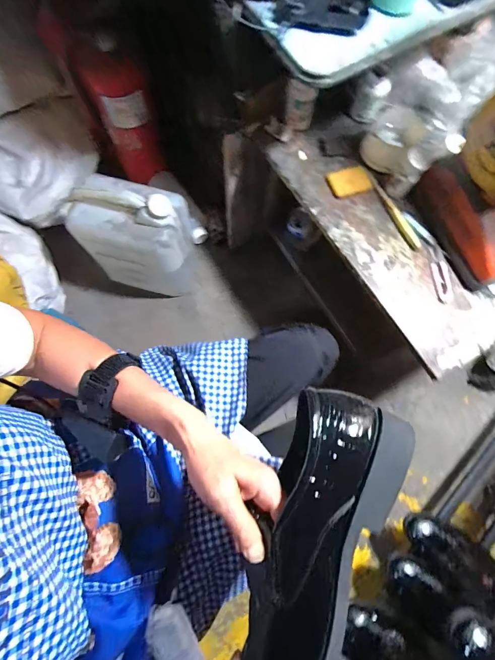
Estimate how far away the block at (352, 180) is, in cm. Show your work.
Opposite edges: (329, 188), (369, 176)
Actual size parallel to the image plane ≈ 7.6 cm
Apparent size = √((369 − 329)² + (188 − 176)²) = 42 px
Focal length ≈ 340 px
Depth = focal length × actual size ÷ apparent size = 340 × 7.6 ÷ 42 = 61.5 cm
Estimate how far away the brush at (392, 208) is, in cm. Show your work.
Opposite edges: (370, 176), (419, 249)
Actual size parallel to the image plane ≈ 15.7 cm
Apparent size = √((419 − 370)² + (249 − 176)²) = 88 px
Depth = focal length × actual size ÷ apparent size = 340 × 15.7 ÷ 88 = 60.7 cm
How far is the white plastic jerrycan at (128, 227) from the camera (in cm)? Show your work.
Opposite edges: (60, 212), (194, 247)
Actual size parallel to the image plane ≈ 33.3 cm
Apparent size = √((194 − 60)² + (247 − 212)²) = 138 px
Depth = focal length × actual size ÷ apparent size = 340 × 33.3 ÷ 138 = 82.0 cm
